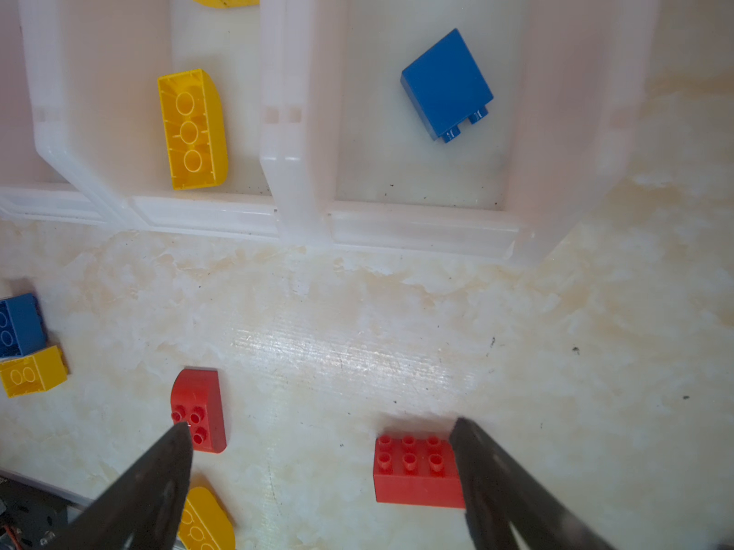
To slide the yellow brick seen at 192,129 toward the centre of the photo, which side of it should I push, left or right?
[1] left
[2] right
-> 1
Should the camera swing left or right to carry the yellow brick seen at 192,129 away from the centre of the view?
[1] right
[2] left
-> 1
